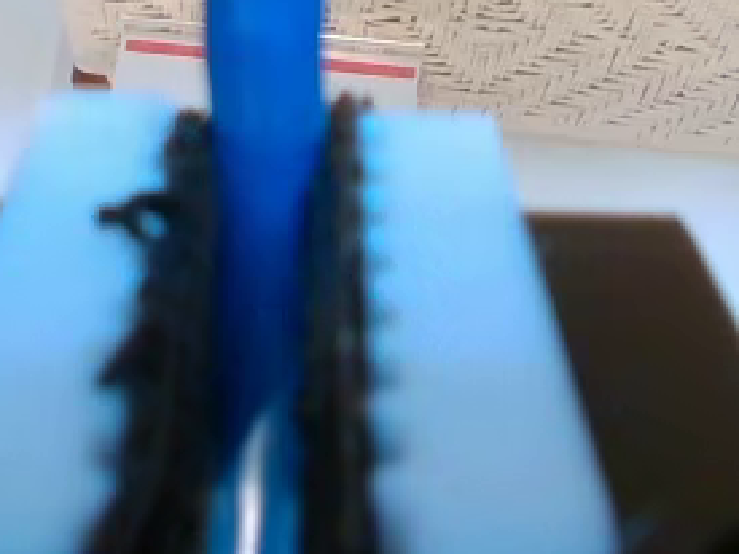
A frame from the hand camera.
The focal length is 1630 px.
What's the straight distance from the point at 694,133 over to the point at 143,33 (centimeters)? 57.3 cm.
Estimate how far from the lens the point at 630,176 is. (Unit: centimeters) 173.5 cm.
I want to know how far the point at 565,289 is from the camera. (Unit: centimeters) 8.9 cm.
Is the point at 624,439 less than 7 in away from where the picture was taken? Yes.
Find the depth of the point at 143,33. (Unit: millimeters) 1614 mm.
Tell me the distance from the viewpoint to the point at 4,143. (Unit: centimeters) 174.5 cm.
